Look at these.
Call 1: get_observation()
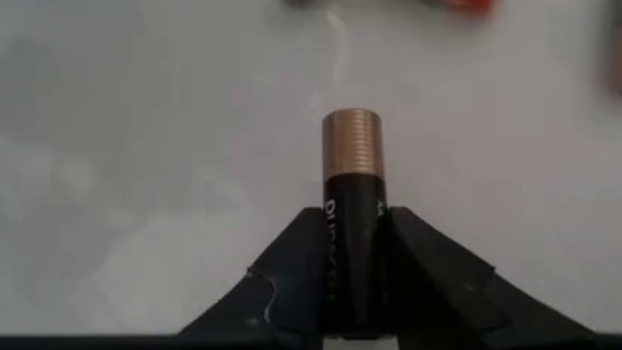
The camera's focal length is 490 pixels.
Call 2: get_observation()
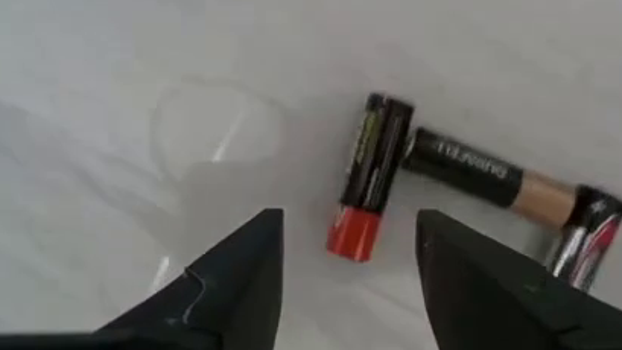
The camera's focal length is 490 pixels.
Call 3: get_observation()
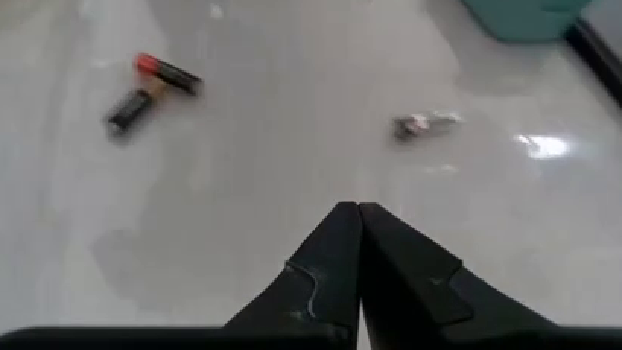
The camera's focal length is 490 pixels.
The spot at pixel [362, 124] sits 14.1 inches from the camera.
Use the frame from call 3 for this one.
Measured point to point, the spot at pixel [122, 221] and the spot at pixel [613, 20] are 96.9 inches apart.
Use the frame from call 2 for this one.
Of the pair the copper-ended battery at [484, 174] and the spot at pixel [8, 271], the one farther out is the spot at pixel [8, 271].
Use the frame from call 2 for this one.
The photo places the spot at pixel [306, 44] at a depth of 6.0 inches.
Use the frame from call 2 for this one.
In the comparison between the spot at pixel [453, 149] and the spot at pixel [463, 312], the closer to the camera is the spot at pixel [463, 312].
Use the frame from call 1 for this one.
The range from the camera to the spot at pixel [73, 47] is 6.6 inches.
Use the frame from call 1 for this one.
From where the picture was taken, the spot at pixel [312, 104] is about 5.8 inches away.
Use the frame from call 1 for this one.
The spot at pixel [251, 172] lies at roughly 5.6 inches from the camera.
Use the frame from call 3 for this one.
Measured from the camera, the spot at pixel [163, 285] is 10.3 inches away.
